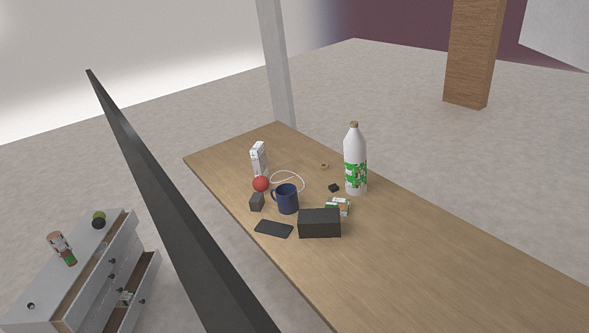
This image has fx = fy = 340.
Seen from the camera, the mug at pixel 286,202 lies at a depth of 4 feet.
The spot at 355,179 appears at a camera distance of 4 feet.
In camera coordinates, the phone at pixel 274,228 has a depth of 4 feet.
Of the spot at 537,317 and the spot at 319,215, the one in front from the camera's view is the spot at 537,317.
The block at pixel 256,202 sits 4 feet from the camera.
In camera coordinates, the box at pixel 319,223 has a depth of 4 feet.
